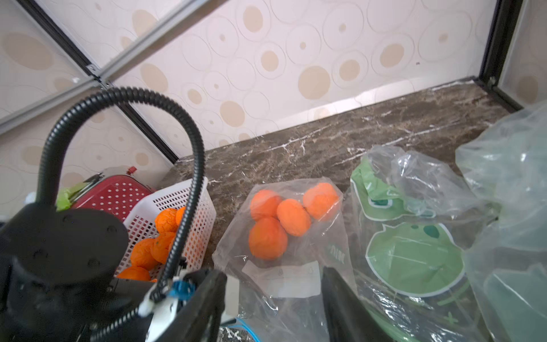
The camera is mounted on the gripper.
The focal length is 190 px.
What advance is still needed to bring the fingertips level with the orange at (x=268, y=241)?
~0.200 meters.

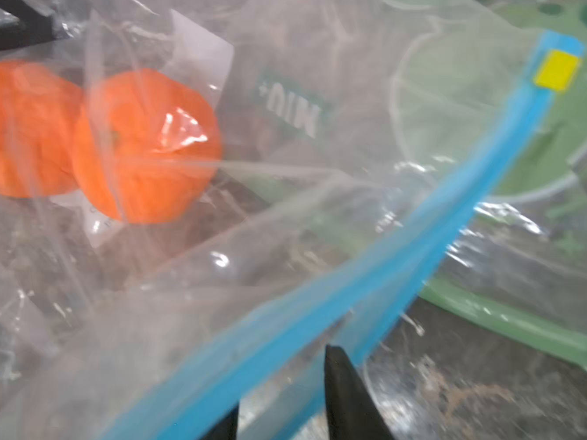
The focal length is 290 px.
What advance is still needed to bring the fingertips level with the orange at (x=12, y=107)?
~0.084 meters.

